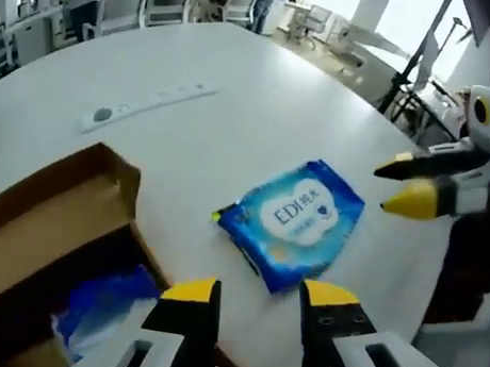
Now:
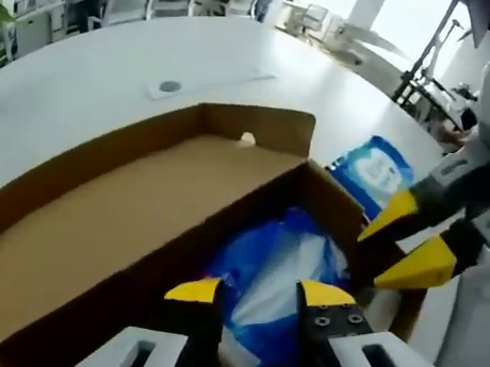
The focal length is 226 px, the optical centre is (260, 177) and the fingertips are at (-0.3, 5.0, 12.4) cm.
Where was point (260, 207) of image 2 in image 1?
[104, 261]
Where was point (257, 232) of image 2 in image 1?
[90, 284]
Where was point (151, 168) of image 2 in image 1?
[51, 211]
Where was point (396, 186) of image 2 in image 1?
[321, 234]
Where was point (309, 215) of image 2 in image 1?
[151, 274]
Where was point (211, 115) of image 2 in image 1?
[106, 156]
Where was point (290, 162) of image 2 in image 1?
[117, 221]
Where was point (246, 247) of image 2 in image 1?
[80, 295]
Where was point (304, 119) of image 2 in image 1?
[133, 176]
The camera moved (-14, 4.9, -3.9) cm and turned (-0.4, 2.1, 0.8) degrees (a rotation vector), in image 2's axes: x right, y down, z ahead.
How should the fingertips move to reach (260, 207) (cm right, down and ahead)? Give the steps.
In image 1: (104, 261)
Lens distortion: too large to triangulate
Estimated depth ~ 16.8 cm
Right of the camera = (x - centre x) * depth / focal length = (260 - 260) * 16.8 / 226 = 0.0 cm
Down from the camera = (y - centre y) * depth / focal length = (207 - 177) * 16.8 / 226 = 2.2 cm
From the fingertips = (right, down, depth) - fingertips = (0.0, 2.2, 16.8) - (-0.3, 5.0, 12.4) = (0.3, -2.8, 4.4) cm
Would the fingertips close on that exact spot? no
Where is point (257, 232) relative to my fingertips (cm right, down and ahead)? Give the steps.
In image 1: (90, 284)
Lens distortion: too large to triangulate
Estimated depth ~ 16.1 cm
Right of the camera = (x - centre x) * depth / focal length = (257 - 260) * 16.1 / 226 = -0.2 cm
Down from the camera = (y - centre y) * depth / focal length = (232 - 177) * 16.1 / 226 = 3.9 cm
From the fingertips = (right, down, depth) - fingertips = (-0.2, 3.9, 16.1) - (-0.3, 5.0, 12.4) = (0.1, -1.1, 3.7) cm
Would the fingertips close on that exact spot? no
